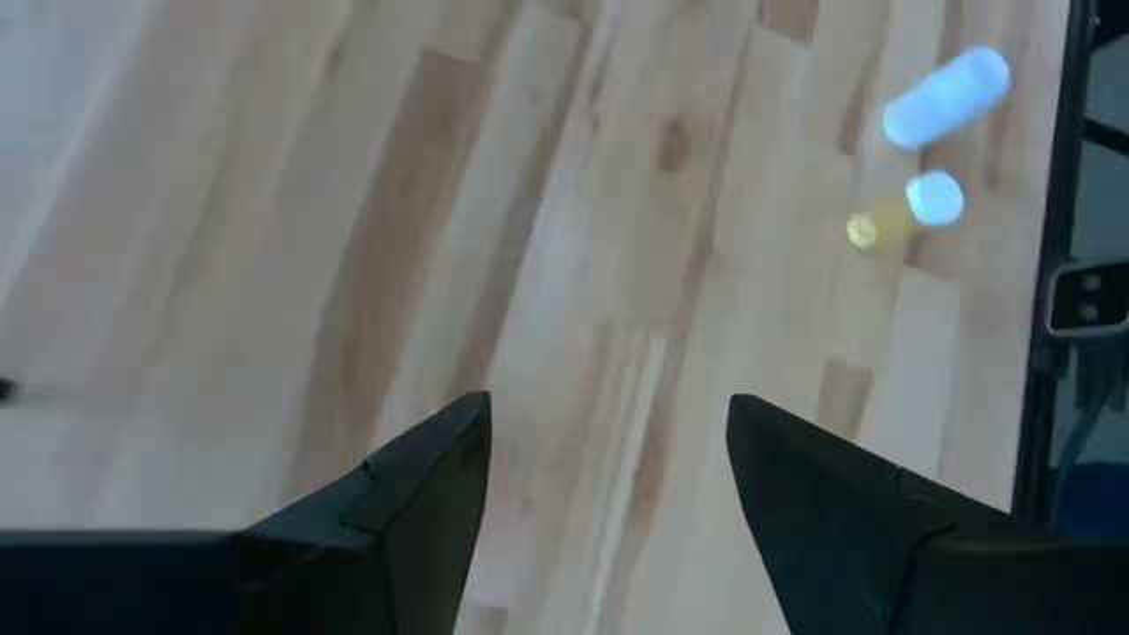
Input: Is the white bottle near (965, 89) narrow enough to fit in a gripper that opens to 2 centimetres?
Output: No
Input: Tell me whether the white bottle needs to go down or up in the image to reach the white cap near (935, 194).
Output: down
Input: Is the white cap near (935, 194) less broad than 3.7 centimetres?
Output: Yes
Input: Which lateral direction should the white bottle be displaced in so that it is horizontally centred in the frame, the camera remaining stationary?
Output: left
